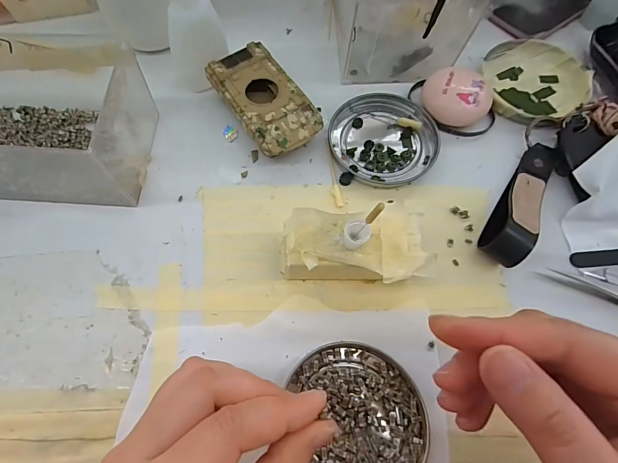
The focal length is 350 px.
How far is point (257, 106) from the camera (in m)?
0.26
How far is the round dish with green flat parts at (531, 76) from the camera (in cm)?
28.0
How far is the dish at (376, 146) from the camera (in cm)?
26.7
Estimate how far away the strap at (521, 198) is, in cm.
23.3
